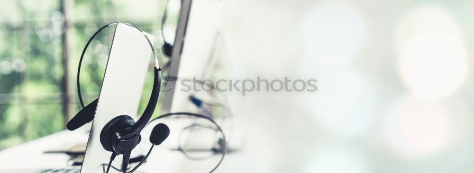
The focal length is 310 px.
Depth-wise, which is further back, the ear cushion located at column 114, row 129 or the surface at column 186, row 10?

surface at column 186, row 10

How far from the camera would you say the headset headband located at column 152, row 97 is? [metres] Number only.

0.420

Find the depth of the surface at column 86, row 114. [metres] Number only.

0.444

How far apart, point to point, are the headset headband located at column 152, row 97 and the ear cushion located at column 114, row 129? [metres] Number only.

0.064

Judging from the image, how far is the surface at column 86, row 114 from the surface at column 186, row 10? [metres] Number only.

0.231

